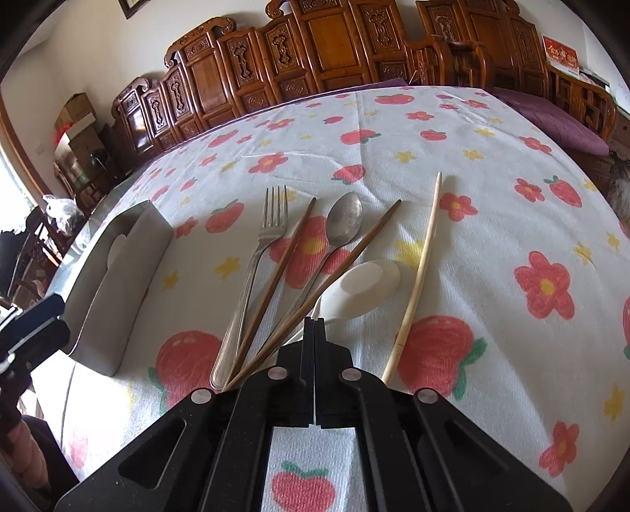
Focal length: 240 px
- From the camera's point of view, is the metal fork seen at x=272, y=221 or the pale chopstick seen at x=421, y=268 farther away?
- That would be the metal fork.
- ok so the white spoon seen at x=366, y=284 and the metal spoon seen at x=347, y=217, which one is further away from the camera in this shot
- The farther one is the metal spoon.
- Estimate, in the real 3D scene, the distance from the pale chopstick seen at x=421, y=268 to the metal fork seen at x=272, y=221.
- It comes to 13.8 cm.
